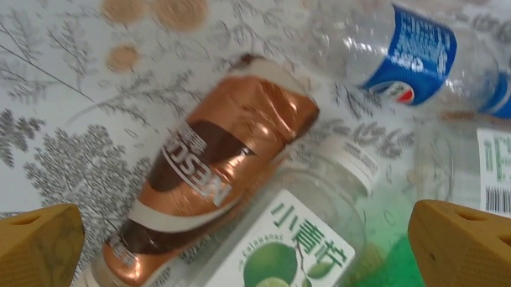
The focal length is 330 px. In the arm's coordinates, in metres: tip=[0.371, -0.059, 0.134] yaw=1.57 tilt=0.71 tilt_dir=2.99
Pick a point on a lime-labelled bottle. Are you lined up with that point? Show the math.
Lime-labelled bottle: pixel (309, 250)
Going straight down, the gripper lands at: (227, 203)
Offset right in the picture ≈ 0.044 m
Offset up in the picture ≈ -0.025 m
Picture right, in the arm's axes = (cos(yaw), sin(yaw)) = (cos(1.57), sin(1.57)) = (0.001, 1.000)
Picture up, in the arm's axes = (-sin(yaw), cos(yaw)) = (-1.000, 0.001)
Move = offset right × picture right + offset up × picture up = 0.044 × (0.001, 1.000) + (-0.025) × (-1.000, 0.001) = (0.025, 0.044) m
Target = tip + move = (0.371, -0.059) + (0.025, 0.044) = (0.396, -0.015) m
Distance to move = √(0.025² + 0.044²) = 0.051 m
Lined up (within 0.02 m)? 0.051 ≥ 0.02, so no
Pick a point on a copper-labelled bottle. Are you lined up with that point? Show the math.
Copper-labelled bottle: pixel (217, 162)
Going straight down, the gripper lands at: (227, 203)
Offset right in the picture ≈ -0.005 m
Offset up in the picture ≈ 0.020 m
Picture right, in the arm's axes = (cos(yaw), sin(yaw)) = (cos(1.57), sin(1.57)) = (0.001, 1.000)
Picture up, in the arm's axes = (-sin(yaw), cos(yaw)) = (-1.000, 0.001)
Move = offset right × picture right + offset up × picture up = -0.005 × (0.001, 1.000) + 0.020 × (-1.000, 0.001) = (-0.020, -0.005) m
Target = tip + move = (0.371, -0.059) + (-0.020, -0.005) = (0.351, -0.064) m
Distance to move = √((-0.020)² + (-0.005)²) = 0.021 m
Lined up (within 0.02 m)? 0.021 ≥ 0.02, so no
